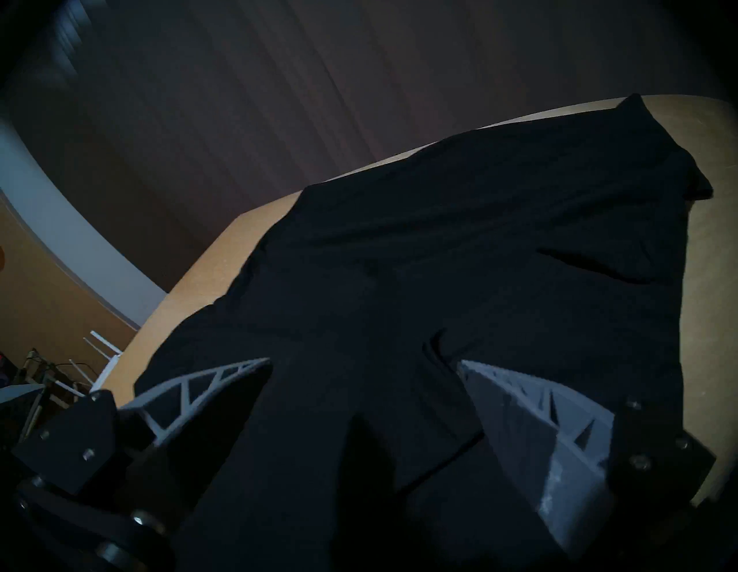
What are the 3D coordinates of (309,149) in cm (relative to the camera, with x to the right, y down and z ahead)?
(-22.4, -54.7, 110.7)

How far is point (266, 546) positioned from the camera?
126 millimetres

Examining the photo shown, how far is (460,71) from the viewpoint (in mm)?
729

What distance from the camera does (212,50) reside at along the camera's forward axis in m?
0.88

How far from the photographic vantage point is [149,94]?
1144mm

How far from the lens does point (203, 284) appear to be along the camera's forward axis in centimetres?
48.2

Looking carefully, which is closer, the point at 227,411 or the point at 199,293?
the point at 227,411

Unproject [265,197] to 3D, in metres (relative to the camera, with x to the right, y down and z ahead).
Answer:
(-0.521, -0.452, 1.440)

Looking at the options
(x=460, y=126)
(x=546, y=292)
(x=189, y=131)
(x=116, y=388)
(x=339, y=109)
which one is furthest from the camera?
(x=189, y=131)

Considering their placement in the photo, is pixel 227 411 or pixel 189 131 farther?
pixel 189 131

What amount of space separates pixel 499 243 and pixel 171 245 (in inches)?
95.51

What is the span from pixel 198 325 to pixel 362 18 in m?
0.92

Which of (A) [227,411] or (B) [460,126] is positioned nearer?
(A) [227,411]

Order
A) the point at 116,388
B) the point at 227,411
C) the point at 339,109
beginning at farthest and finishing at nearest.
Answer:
the point at 339,109 → the point at 116,388 → the point at 227,411

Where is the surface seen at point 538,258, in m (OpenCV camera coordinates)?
(0.107, -0.016, 0.165)

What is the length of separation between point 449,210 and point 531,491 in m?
0.22

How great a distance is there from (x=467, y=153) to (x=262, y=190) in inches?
52.06

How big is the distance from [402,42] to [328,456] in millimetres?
988

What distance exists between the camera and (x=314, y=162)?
1.15 metres

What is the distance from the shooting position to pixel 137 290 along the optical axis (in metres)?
1.22

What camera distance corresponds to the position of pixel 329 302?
0.24 meters

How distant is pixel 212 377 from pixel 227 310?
0.28 m

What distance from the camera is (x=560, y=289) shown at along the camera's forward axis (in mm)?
144
